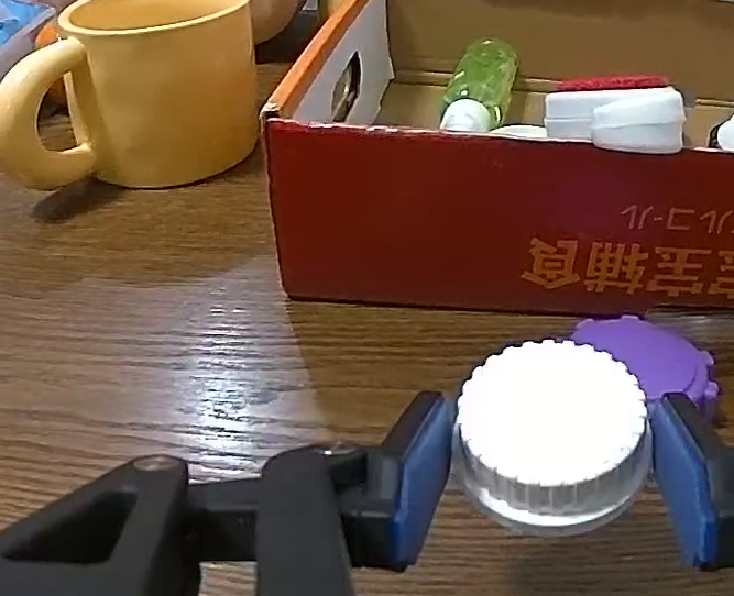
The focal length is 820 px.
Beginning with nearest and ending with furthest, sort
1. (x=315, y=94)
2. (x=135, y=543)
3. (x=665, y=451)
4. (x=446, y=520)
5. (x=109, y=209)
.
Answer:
(x=135, y=543)
(x=665, y=451)
(x=446, y=520)
(x=315, y=94)
(x=109, y=209)

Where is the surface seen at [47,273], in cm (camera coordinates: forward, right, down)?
(31.9, -13.1, -0.7)

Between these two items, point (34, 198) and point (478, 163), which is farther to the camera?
point (34, 198)

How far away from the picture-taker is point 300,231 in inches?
11.01

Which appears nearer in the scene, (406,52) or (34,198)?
(34,198)

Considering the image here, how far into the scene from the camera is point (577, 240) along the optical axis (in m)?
0.263

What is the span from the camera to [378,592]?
19.7cm

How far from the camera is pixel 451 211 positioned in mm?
264

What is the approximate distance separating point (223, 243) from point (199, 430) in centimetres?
10.7

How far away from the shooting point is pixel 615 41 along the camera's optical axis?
437 millimetres

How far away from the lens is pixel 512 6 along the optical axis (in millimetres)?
437

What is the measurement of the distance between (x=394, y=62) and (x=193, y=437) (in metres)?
0.293

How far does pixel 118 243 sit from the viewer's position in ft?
1.107

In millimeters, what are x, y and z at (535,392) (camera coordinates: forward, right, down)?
(152, 31, 18)

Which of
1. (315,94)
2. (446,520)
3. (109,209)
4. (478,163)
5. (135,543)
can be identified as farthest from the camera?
(109,209)

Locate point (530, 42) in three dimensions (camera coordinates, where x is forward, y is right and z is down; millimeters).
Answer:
(446, 91, -145)

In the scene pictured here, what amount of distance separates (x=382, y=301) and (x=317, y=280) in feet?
0.079

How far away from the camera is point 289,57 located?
52.2 cm

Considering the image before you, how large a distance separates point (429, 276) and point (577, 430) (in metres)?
0.144

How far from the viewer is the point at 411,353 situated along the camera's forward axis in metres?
0.273

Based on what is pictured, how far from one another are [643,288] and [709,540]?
0.184 m

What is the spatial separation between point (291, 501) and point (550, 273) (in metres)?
0.193
